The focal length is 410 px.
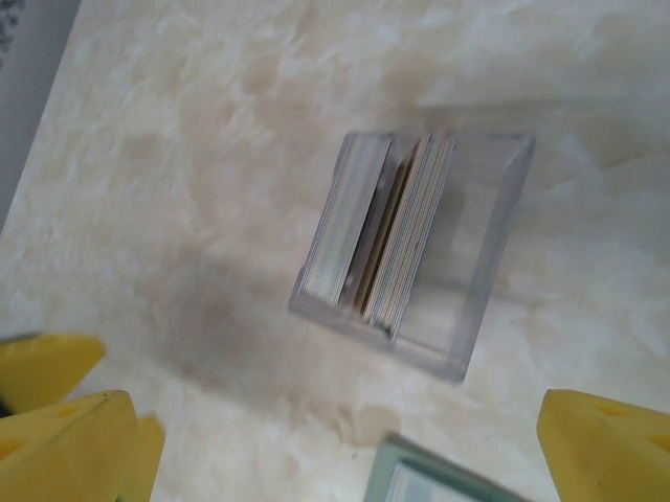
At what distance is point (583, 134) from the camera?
21.1 cm

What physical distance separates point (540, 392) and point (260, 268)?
19.0 cm

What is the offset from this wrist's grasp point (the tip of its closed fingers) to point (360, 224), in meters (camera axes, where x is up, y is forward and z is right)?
(0.050, 0.105, 0.012)

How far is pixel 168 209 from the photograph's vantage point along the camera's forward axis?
35.6 centimetres

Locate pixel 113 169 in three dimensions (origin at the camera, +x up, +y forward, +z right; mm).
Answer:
(86, 410, -222)

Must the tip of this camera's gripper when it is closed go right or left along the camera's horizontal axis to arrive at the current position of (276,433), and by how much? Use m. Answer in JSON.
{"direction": "left", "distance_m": 0.038}

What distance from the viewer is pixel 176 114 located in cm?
38.0

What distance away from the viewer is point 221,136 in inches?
13.52

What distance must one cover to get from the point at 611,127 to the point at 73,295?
1.479ft

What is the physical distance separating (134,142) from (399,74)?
274 mm

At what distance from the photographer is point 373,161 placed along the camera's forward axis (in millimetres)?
202

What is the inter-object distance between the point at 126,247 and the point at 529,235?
33.2 centimetres

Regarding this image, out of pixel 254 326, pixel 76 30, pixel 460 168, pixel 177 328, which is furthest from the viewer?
pixel 76 30

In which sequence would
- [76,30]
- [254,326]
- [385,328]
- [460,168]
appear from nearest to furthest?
[385,328], [460,168], [254,326], [76,30]

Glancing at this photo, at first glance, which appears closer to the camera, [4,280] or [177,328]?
[177,328]

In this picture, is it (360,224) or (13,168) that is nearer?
(360,224)

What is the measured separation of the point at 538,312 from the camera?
0.204 meters

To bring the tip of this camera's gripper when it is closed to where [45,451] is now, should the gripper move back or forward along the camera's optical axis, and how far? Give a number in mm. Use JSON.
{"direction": "back", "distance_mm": 27}

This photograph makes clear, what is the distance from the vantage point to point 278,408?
263mm

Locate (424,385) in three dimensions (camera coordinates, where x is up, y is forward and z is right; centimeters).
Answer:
(-7.1, 22.3, 4.8)

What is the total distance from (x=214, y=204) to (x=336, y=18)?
0.562 feet

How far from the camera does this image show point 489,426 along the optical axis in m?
0.204

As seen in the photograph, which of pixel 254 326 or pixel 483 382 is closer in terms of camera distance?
pixel 483 382

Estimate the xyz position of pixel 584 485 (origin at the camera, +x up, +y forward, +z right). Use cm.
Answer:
(-4.4, 7.8, 4.8)

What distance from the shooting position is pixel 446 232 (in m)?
0.235

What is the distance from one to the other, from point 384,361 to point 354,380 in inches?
0.88

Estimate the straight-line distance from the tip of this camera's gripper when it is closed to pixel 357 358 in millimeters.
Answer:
154
